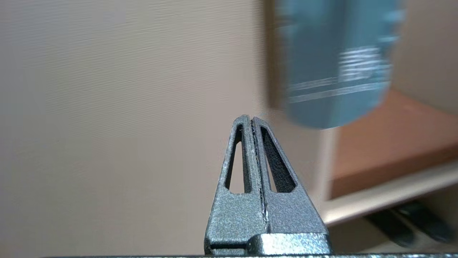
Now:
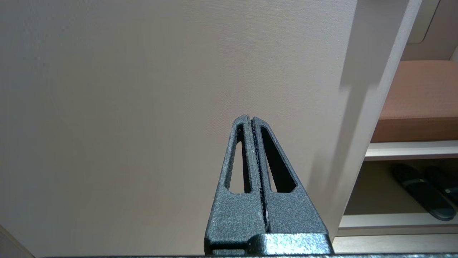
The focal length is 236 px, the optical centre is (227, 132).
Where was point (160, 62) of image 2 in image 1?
out of view
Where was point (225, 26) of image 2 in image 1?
[75, 208]
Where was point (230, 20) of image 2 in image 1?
[80, 200]
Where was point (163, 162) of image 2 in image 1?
out of view
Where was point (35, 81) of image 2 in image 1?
out of view
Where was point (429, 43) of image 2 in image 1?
hidden
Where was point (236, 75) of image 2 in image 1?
[121, 247]
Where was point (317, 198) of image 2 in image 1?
out of view
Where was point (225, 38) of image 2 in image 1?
[84, 219]
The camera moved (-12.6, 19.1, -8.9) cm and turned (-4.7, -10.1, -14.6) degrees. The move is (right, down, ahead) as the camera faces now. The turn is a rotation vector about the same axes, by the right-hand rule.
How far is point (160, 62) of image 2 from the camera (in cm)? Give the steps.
Same point in image 1: out of view, so can't triangulate
Estimated depth ~ 40.6 cm
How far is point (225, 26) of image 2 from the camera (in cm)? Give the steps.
Same point in image 1: (75, 208)
Lens distortion: small
Corrected for the turn = (75, 208) rotated by (4.7, 10.1, 14.6) degrees = (120, 150)
Shift in y = 150 - 26 = 124 px
Pixels from centre = 150 - 132 = 18 px
Depth = (focal length * move down - pixels from centre * move ahead) / shift = (236 * 19.1 - 18 * (-8.9)) / 124 = (4507.6 - (-160.2)) / 124 = 4667.8 / 124 = 37.6 cm
